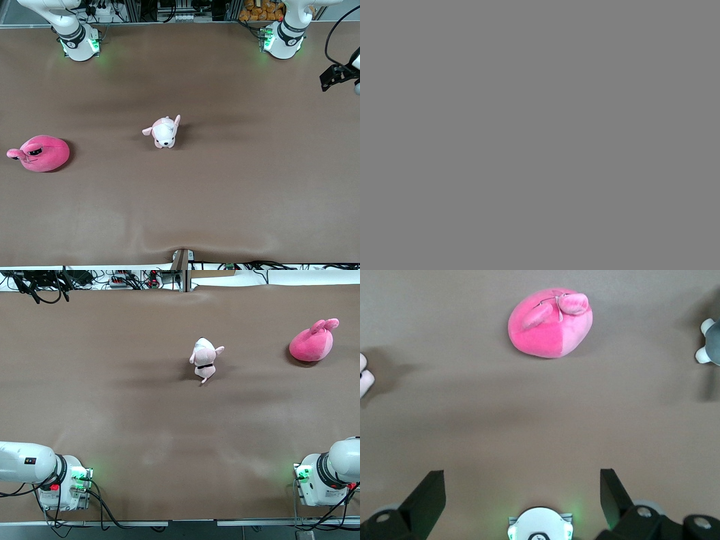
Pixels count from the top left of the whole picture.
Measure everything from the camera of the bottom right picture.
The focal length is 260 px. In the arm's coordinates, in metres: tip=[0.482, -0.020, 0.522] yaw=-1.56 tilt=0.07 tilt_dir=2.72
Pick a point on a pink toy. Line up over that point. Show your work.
Pink toy: pixel (550, 323)
Where the gripper would land: (540, 364)
Error right in the image ≈ 0.026 m
Error up in the image ≈ 0.100 m
Image right, in the arm's axes = (cos(yaw), sin(yaw)) = (cos(-1.56), sin(-1.56)) = (0.011, -1.000)
Image up, in the arm's axes = (-sin(yaw), cos(yaw)) = (1.000, 0.011)
Move = error right * image right + error up * image up = 0.026 * (0.011, -1.000) + 0.100 * (1.000, 0.011) = (0.100, -0.025) m
Target = tip + move = (0.482, -0.020) + (0.100, -0.025) = (0.582, -0.045) m
Distance to move = sqrt(0.100^2 + (-0.025)^2) = 0.103 m
Lined up before moving (within 0.02 m)? 0.103 >= 0.02, so no
